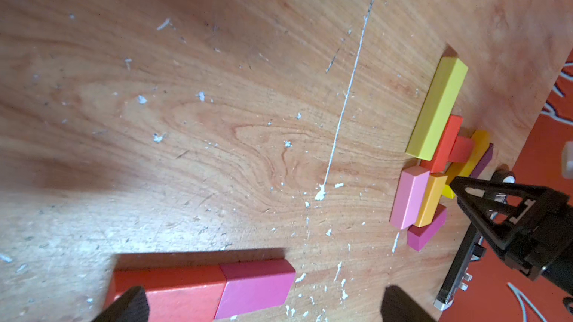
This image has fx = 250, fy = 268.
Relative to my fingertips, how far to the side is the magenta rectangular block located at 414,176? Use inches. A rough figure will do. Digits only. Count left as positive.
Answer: -6
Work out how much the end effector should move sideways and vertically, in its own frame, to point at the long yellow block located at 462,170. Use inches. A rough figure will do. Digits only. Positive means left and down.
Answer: (-10, 3)
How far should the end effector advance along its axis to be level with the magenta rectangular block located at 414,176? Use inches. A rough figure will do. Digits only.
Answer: 6
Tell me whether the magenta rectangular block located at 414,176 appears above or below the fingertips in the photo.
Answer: Above
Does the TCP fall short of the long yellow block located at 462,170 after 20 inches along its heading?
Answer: No
